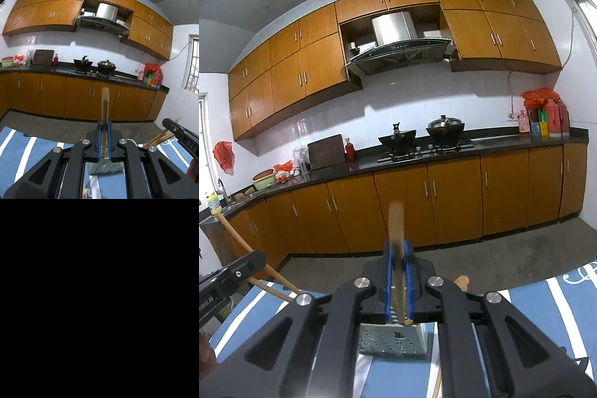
Which one's further back, the perforated metal holder near column 105, row 169 or the point at column 70, row 41?
point at column 70, row 41

Along the optical axis, what's the offset from the point at column 104, row 126 to the point at column 84, row 93 (metres)? Number only.
1.21

What's the depth to the point at column 107, row 53 (metres)? Number only.
1.68

how far past the point at column 143, row 161 is the point at column 156, row 92, depth-wise
[metres] Number only.
1.51

the camera and the point at column 165, row 52 more than 0.61m apart? Reply YES or NO.
YES.

